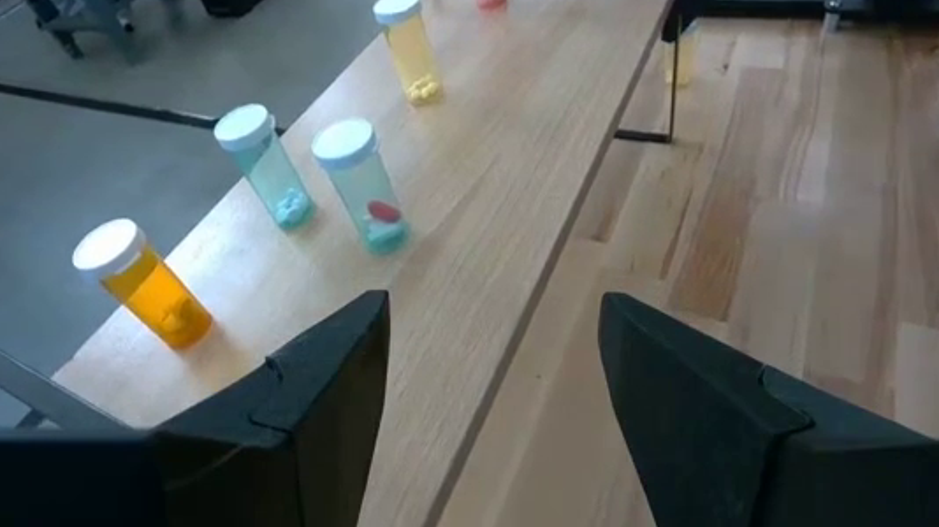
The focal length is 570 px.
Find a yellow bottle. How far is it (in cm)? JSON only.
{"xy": [116, 259], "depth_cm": 21.6}
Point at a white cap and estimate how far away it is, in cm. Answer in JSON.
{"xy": [342, 146], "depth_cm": 23.2}
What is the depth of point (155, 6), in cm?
347.8
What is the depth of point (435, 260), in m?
0.261
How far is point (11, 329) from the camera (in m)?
1.759
